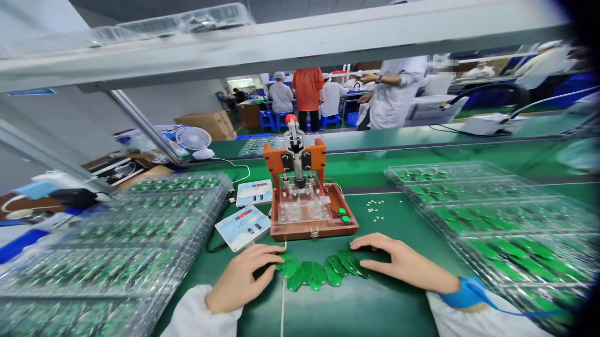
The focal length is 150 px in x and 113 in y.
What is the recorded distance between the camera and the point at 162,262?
0.885 feet

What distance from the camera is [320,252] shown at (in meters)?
0.334

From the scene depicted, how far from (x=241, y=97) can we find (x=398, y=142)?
8042 mm

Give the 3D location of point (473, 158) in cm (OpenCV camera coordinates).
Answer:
(118.8, -9.6, 108.2)

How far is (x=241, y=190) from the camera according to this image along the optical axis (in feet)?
1.607

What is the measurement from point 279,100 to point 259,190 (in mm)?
3359

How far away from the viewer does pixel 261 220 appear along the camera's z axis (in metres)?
0.391

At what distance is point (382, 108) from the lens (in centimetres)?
136.7

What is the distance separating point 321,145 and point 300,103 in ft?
9.250

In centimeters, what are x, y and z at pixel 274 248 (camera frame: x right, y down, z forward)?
(-5.5, 22.9, 31.3)

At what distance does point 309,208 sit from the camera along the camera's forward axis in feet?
1.180

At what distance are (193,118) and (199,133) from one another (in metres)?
1.341

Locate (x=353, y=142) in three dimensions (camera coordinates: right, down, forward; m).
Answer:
(0.695, -0.457, 1.971)

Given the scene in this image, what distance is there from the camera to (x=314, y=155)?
290mm

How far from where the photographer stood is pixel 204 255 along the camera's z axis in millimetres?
340

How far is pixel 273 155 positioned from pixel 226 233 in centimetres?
29.7

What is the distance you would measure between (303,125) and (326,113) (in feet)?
1.908

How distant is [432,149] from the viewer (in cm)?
126.2
